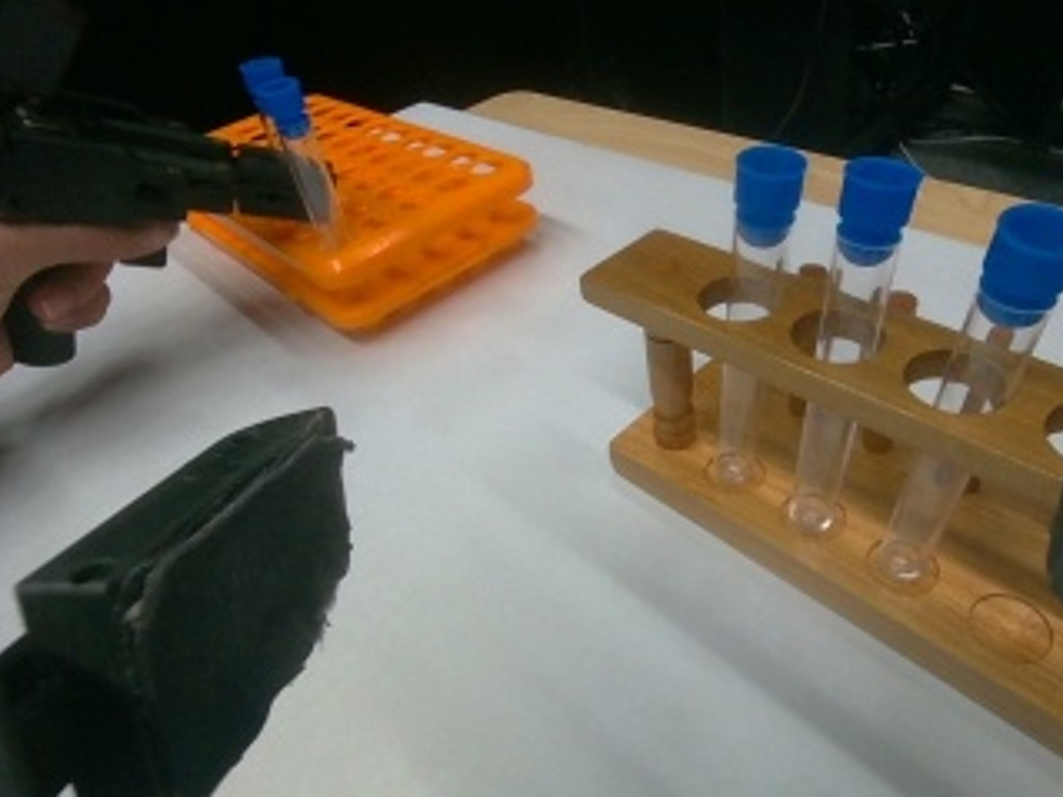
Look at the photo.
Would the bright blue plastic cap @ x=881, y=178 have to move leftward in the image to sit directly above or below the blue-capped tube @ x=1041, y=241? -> no
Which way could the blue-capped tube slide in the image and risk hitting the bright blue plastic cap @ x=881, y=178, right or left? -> left
